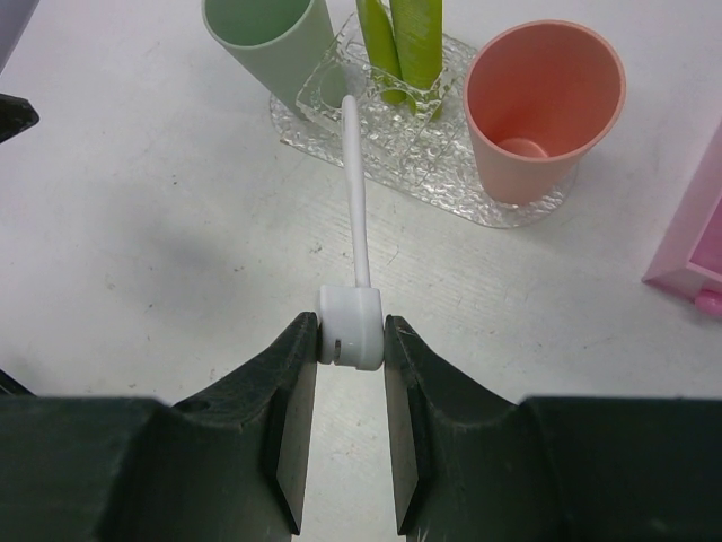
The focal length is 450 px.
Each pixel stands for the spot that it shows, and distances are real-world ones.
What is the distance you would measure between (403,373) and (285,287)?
32.6 centimetres

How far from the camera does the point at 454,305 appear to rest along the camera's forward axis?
14.68 inches

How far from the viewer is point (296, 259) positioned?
1.351ft

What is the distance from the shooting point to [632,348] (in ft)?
1.105

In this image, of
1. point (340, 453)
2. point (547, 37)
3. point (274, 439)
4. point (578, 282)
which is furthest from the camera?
point (340, 453)

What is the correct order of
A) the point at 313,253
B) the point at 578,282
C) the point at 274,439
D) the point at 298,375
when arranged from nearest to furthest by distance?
the point at 274,439, the point at 298,375, the point at 578,282, the point at 313,253

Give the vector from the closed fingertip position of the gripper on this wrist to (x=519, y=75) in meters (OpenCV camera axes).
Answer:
(0.110, -0.148, 0.145)

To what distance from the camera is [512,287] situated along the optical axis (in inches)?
14.33

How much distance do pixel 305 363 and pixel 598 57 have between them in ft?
0.834

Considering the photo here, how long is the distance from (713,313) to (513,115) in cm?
19.6

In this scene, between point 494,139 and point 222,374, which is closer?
point 494,139

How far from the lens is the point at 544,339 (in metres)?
0.352

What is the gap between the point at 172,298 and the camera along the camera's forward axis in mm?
437

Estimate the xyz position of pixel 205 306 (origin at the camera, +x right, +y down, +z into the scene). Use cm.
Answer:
(-14.7, 3.6, 42.7)

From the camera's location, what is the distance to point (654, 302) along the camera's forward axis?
33.7cm

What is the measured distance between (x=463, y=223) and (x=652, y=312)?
0.526 ft

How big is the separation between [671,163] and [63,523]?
430mm

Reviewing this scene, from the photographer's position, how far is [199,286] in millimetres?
431

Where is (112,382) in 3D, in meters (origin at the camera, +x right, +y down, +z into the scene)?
(-0.246, 0.112, 0.439)

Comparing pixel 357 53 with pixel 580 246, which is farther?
pixel 357 53

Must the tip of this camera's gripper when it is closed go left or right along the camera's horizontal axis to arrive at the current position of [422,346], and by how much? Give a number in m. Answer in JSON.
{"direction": "right", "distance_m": 0.019}

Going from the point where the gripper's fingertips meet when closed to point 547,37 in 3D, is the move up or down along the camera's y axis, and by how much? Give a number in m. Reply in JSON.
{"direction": "up", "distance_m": 0.157}

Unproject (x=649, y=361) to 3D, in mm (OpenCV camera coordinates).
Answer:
(220, 70, 333)

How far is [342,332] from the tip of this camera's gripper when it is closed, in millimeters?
5

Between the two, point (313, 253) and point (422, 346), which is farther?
point (313, 253)

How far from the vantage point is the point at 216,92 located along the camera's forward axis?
0.459 metres

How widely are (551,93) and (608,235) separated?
4.94 inches
